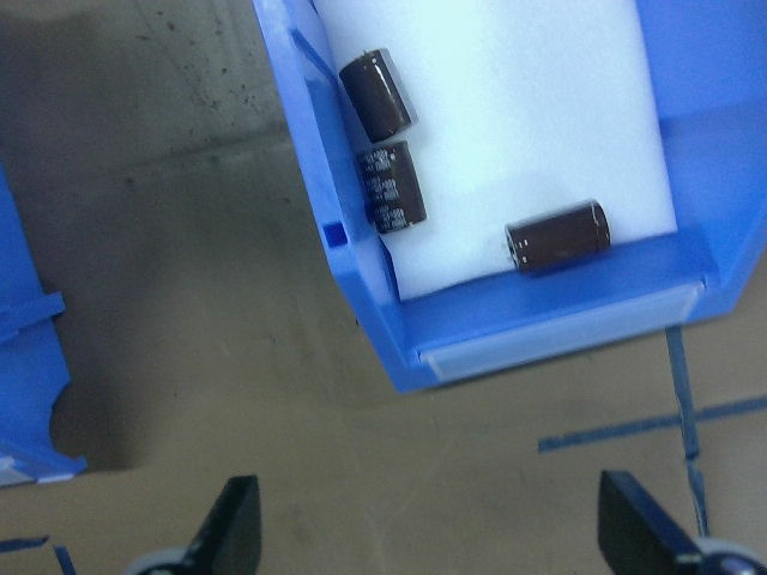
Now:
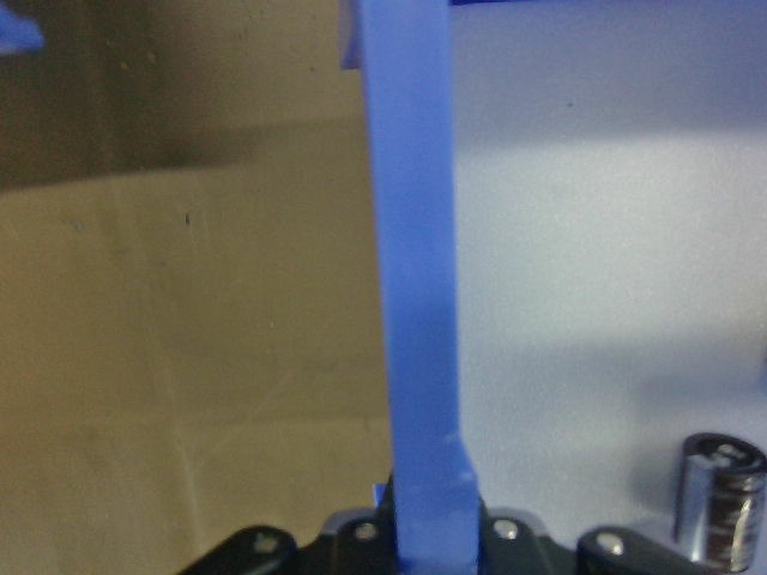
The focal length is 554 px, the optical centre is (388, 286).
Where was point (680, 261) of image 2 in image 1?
out of view
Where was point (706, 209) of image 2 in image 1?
out of view
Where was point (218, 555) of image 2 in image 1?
on the gripper
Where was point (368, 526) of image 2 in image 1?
on the gripper
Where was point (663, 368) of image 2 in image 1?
out of view
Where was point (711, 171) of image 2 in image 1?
out of view
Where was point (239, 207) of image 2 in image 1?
hidden
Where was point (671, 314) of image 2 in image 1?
out of view
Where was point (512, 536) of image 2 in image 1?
on the gripper
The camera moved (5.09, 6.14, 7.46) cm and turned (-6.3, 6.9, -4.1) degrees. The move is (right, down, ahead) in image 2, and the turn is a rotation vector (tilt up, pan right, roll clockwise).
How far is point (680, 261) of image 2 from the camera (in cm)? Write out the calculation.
In image 1: out of view, so can't triangulate
Depth by eye: about 31.2 cm
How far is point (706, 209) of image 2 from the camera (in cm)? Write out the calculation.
In image 1: out of view, so can't triangulate
Depth by eye: about 30.3 cm
